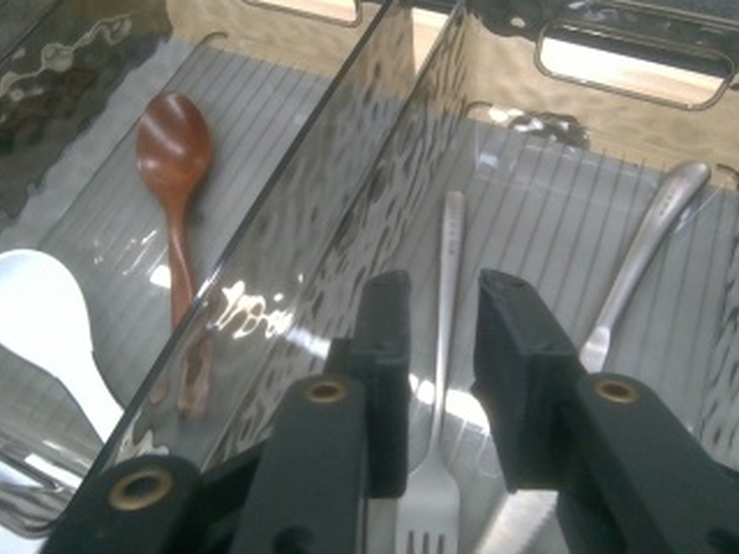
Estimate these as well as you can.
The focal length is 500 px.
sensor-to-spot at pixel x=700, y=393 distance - 20.3 centimeters
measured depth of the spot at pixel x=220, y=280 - 17.2 centimeters
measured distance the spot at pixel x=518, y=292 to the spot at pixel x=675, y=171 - 20.8 centimeters
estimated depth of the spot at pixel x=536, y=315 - 8.4 centimeters
